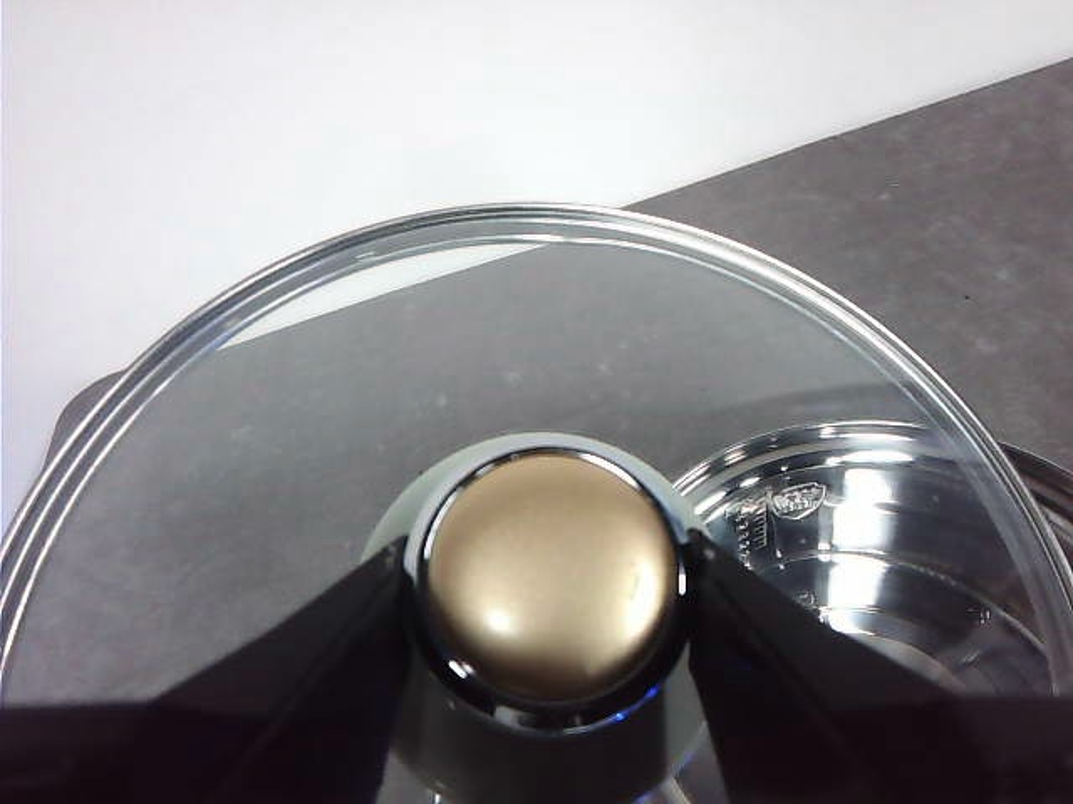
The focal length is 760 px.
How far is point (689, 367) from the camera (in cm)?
63.9
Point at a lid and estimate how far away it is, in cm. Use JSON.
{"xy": [228, 481], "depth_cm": 66.5}
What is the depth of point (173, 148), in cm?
66.2
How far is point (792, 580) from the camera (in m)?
0.347
